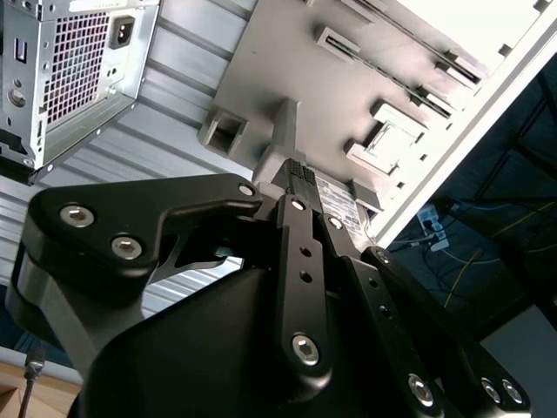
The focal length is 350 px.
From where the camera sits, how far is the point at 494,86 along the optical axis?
33.1cm

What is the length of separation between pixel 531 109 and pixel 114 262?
139.7 cm

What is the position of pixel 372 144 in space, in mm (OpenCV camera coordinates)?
(97, -64, 350)

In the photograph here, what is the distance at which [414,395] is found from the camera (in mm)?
64

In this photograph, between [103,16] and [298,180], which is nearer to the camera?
[298,180]

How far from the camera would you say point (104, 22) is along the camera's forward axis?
0.249m

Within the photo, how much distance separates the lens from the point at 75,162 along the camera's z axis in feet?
1.301

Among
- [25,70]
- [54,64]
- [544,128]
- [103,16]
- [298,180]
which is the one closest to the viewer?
[298,180]

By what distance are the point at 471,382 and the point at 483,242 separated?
1588mm

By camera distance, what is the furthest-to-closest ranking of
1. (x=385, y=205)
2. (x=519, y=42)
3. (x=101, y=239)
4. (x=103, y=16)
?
(x=385, y=205) > (x=519, y=42) > (x=103, y=16) > (x=101, y=239)

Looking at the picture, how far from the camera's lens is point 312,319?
0.239 ft

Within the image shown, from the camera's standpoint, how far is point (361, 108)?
0.342 metres

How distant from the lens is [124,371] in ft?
0.173

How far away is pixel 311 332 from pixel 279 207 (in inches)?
2.21

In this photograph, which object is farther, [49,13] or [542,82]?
[542,82]

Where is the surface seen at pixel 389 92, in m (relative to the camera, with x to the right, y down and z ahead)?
(0.109, -0.111, 0.333)

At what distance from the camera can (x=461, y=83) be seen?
0.306 metres

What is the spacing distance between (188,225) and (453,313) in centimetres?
190.4

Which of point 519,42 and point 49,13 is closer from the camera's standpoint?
point 49,13

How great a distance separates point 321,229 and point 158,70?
0.287 meters

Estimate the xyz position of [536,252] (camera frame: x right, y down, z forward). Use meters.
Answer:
(1.113, 0.196, 1.460)

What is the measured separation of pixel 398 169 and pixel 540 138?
112.7cm

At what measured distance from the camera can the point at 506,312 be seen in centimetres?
166.1
